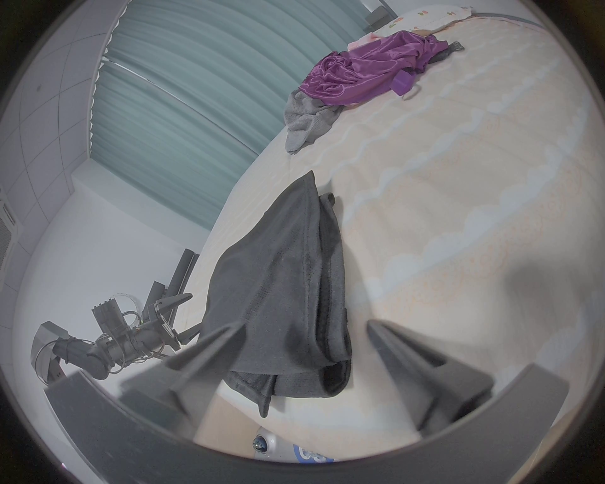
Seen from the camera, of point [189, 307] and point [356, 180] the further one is point [189, 307].
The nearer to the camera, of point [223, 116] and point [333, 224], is point [333, 224].
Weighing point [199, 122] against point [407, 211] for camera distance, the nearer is point [407, 211].
